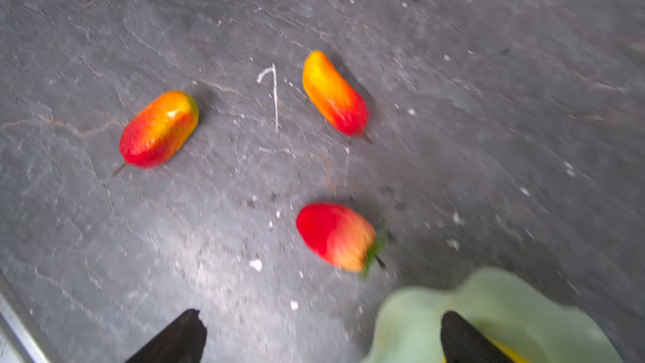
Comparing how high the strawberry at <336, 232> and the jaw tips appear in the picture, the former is higher.
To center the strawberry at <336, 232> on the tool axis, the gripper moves 0.4 centimetres right and 3.5 centimetres down.
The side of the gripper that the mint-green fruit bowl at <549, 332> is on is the right.
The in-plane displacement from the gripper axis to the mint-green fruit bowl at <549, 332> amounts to 16.4 centimetres right and 8.8 centimetres down.
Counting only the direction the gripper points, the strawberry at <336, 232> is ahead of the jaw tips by 9.7 centimetres.
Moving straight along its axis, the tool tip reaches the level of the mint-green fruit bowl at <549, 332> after 5.6 centimetres.
